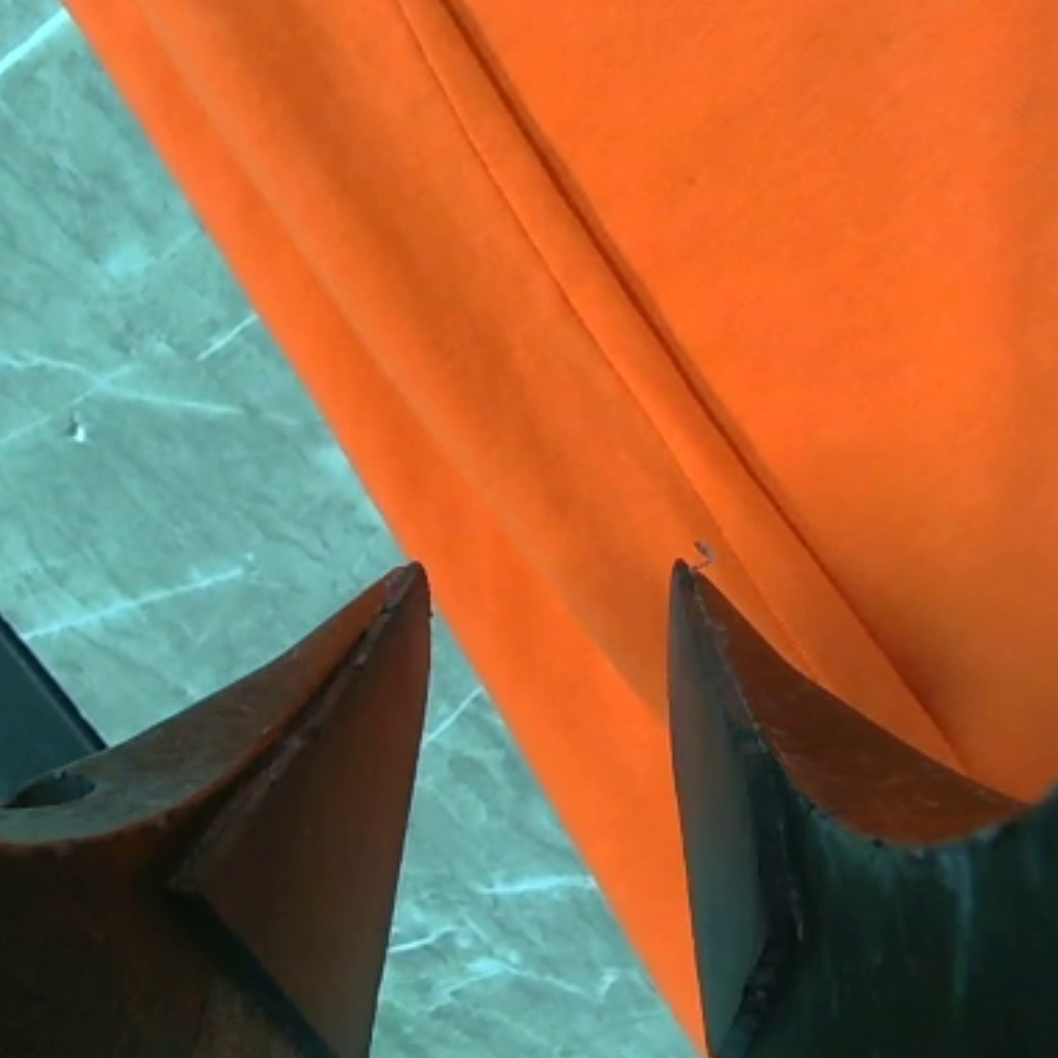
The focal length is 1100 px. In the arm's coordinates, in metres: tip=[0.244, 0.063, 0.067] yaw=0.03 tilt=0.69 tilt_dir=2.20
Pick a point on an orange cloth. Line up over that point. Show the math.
Orange cloth: pixel (909, 204)
Where the gripper would land: (682, 479)
Offset right in the picture ≈ 0.035 m
Offset up in the picture ≈ 0.050 m
Picture right, in the arm's axes = (cos(yaw), sin(yaw)) = (cos(0.03), sin(0.03)) = (1.000, 0.030)
Picture up, in the arm's axes = (-sin(yaw), cos(yaw)) = (-0.030, 1.000)
Move = offset right × picture right + offset up × picture up = 0.035 × (1.000, 0.030) + 0.050 × (-0.030, 1.000) = (0.034, 0.051) m
Goal = tip + move = (0.244, 0.063) + (0.034, 0.051) = (0.278, 0.114) m
Length of the move = √(0.034² + 0.051²) = 0.061 m
Already lined up (within 0.02 m)? 0.061 ≥ 0.02, so no
